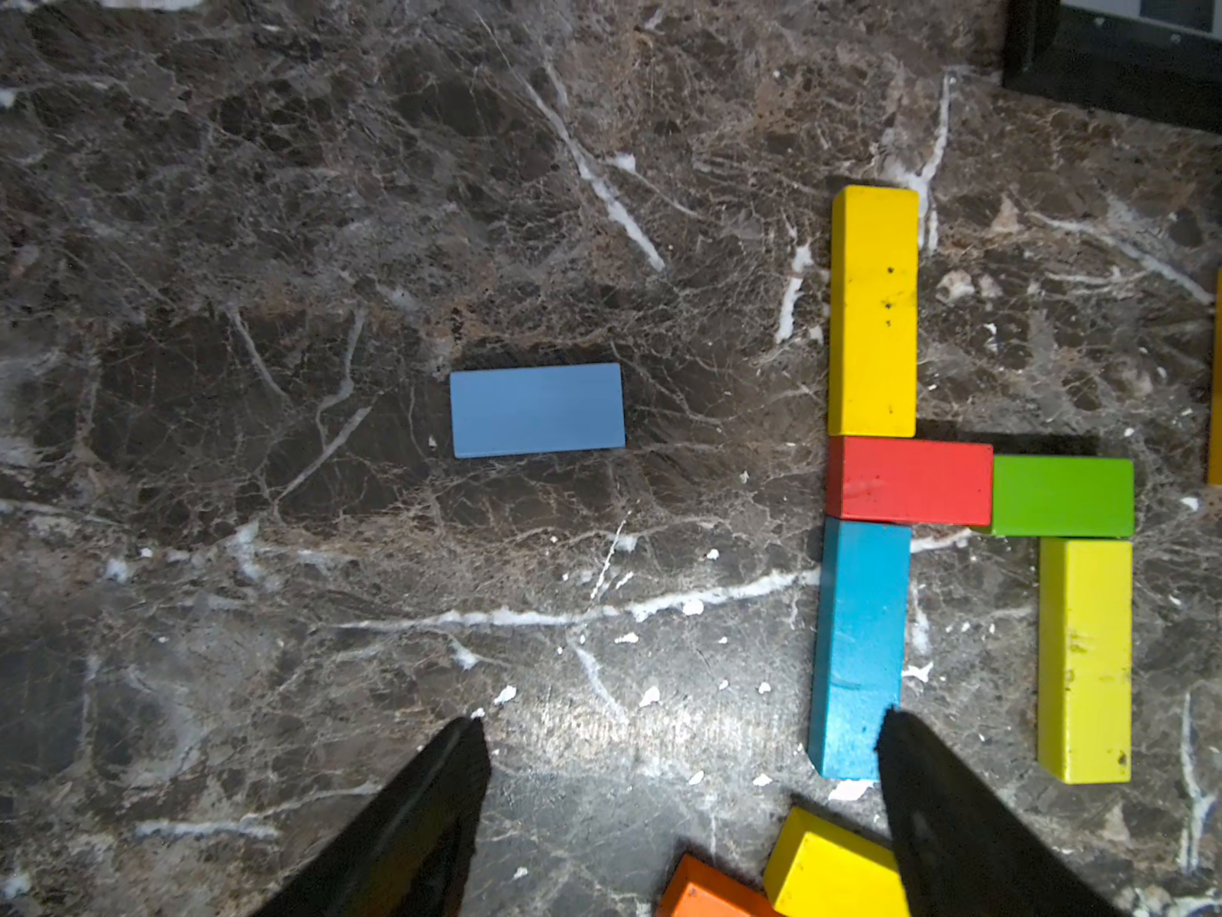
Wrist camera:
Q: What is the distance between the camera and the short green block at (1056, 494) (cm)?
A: 20.0
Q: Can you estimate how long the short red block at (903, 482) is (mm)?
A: 63
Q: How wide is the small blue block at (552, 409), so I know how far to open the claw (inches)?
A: 1.1
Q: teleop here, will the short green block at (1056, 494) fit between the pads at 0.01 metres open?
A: Nope.
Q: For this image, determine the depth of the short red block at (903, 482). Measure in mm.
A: 194
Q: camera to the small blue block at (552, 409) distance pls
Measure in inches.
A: 7.3
